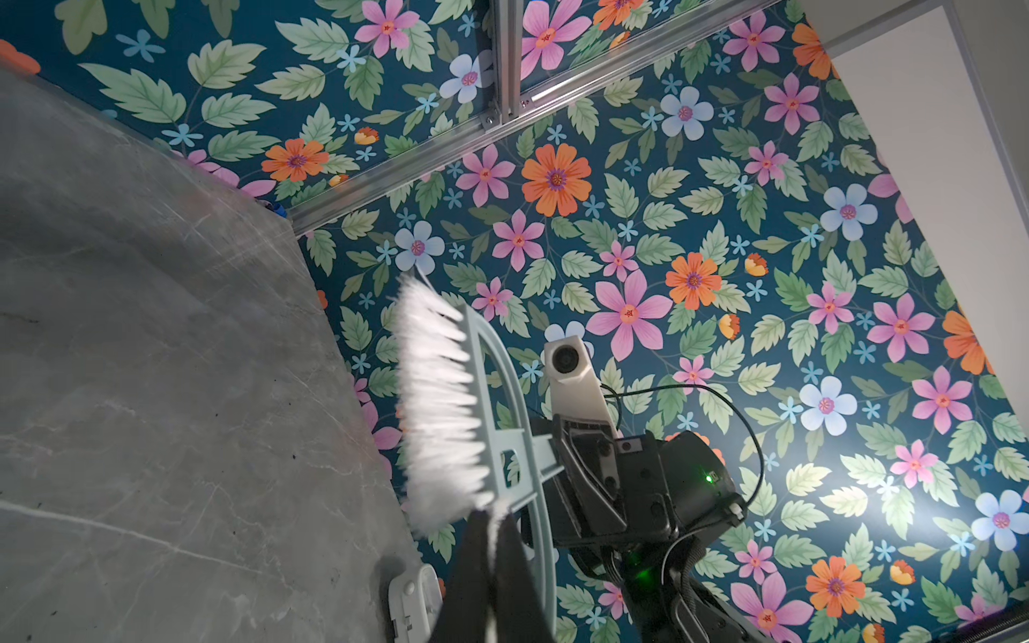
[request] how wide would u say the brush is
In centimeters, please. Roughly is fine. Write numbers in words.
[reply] Two centimetres.
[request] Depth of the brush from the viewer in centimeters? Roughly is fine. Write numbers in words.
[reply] Ten centimetres.
